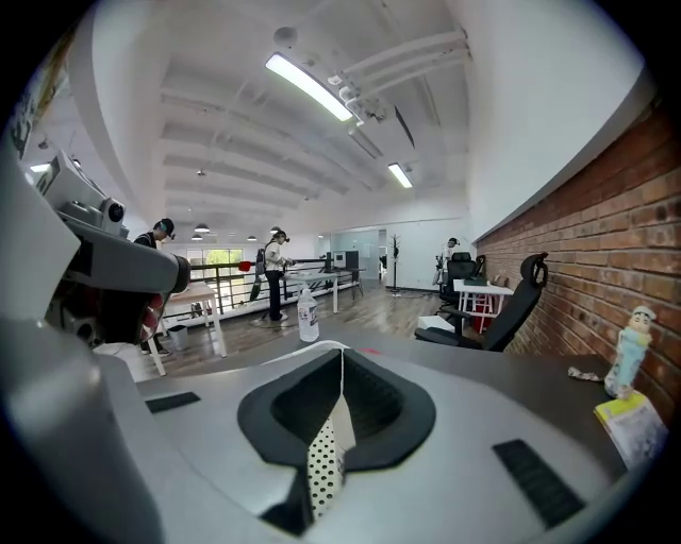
the bottle @ (308,315) depth from viewpoint - 0.58 m.
the spot at pixel (271,271) depth - 2.50 m.
the spot at pixel (348,149) distance from lens - 3.11 m.
